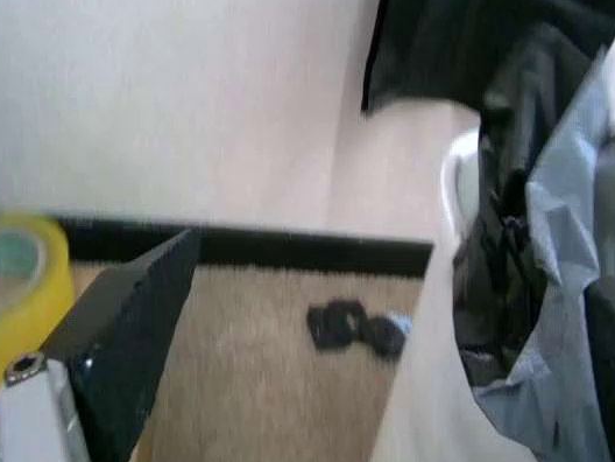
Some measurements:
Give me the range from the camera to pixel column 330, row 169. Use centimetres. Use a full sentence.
Pixel column 330, row 169 has a depth from the camera of 49.0 cm.
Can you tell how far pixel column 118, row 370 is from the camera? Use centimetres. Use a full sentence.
Pixel column 118, row 370 sits 8.0 cm from the camera.
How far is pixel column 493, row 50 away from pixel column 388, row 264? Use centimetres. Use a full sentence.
The estimated distance from pixel column 388, row 264 to pixel column 493, row 50 is 26.3 cm.
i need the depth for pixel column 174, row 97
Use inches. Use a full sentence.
The depth of pixel column 174, row 97 is 16.3 in.
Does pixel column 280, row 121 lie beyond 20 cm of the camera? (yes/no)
yes
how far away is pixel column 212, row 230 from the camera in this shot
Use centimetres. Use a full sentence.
From the viewpoint of this photo, pixel column 212, row 230 is 50.3 cm away.
